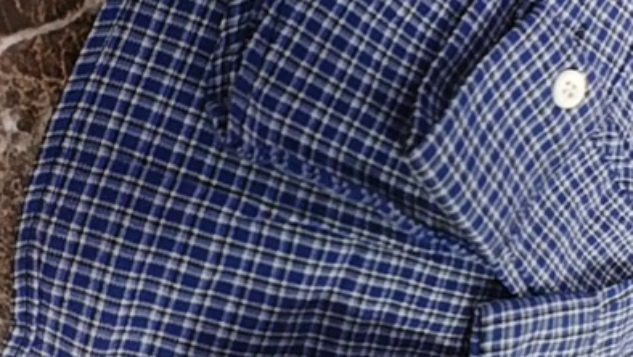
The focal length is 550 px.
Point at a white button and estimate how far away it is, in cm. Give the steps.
Position in the image: (571, 89)
Endpoints: (569, 69), (569, 110)
Span in the image = 110 - 69 = 41 px
Physical span ≈ 1.3 cm
Depth = focal length · physical span / span in the image = 550 · 1.3 / 41 = 17.4 cm
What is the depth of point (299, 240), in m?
0.142
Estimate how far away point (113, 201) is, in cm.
11.8
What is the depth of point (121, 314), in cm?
11.9
